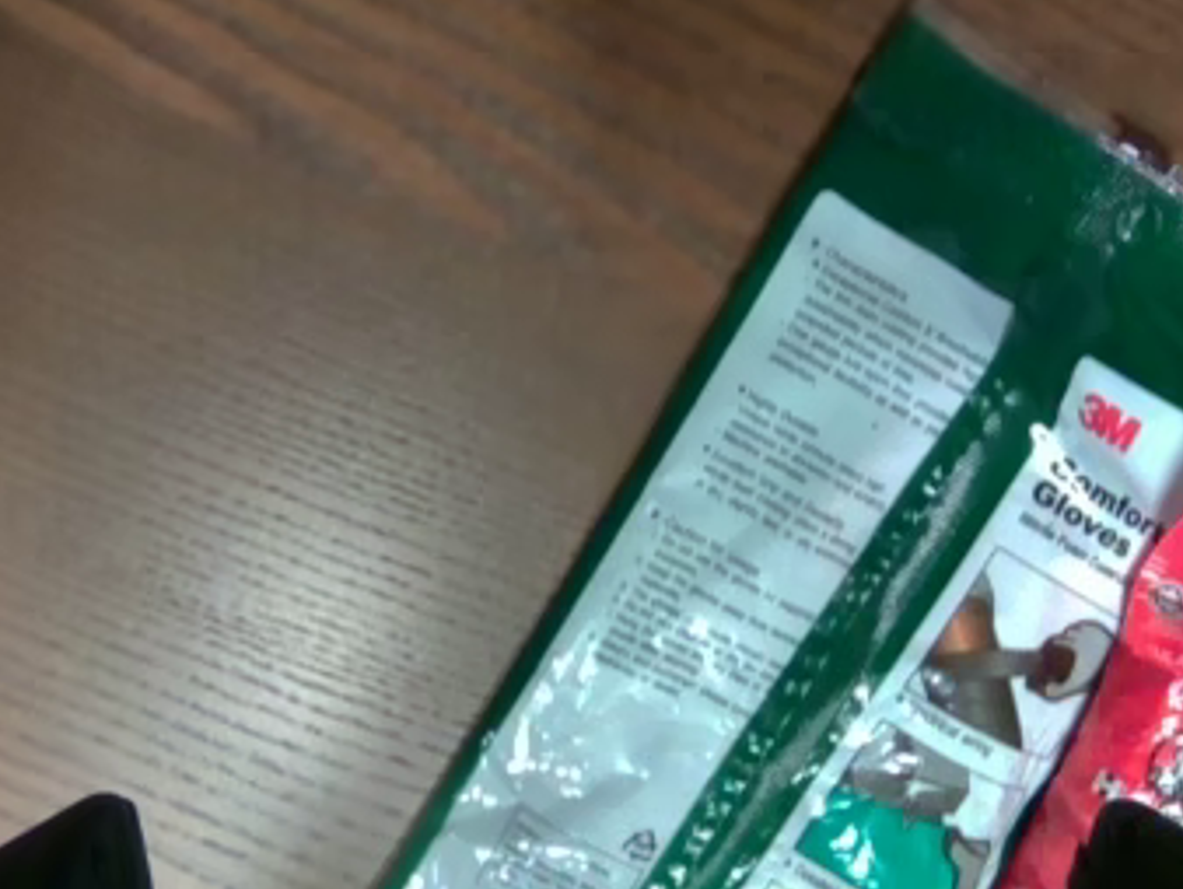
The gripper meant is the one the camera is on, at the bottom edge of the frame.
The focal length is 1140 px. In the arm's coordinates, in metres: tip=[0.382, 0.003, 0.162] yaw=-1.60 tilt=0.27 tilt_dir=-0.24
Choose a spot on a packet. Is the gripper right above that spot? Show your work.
Packet: pixel (1020, 355)
Where the gripper would land: (556, 465)
Offset right in the image ≈ 0.102 m
Offset up in the image ≈ 0.028 m
Image right, in the arm's axes = (cos(yaw), sin(yaw)) = (cos(-1.60), sin(-1.60)) = (-0.029, -1.000)
Image up, in the arm's axes = (-sin(yaw), cos(yaw)) = (1.000, -0.029)
Move = offset right · image right + offset up · image up = 0.102 · (-0.029, -1.000) + 0.028 · (1.000, -0.029) = (0.025, -0.103) m
New position = tip + move = (0.382, 0.003) + (0.025, -0.103) = (0.407, -0.100) m
Distance to move = √(0.025² + (-0.103)²) = 0.106 m
Lined up (within 0.02 m)? 0.106 ≥ 0.02, so no
